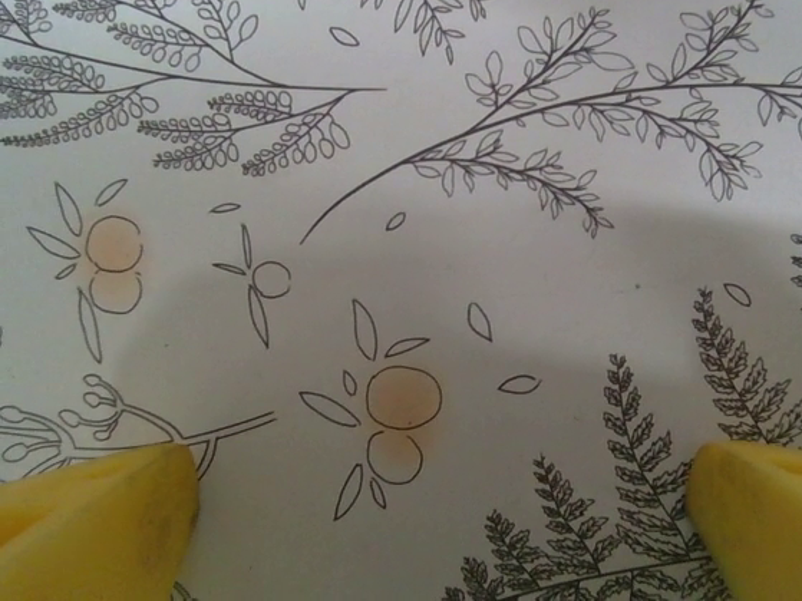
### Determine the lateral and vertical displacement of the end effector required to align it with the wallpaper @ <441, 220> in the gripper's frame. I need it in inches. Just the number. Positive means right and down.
[-0.2, -1.4]

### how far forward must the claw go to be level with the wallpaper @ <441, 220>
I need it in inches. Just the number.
0.8

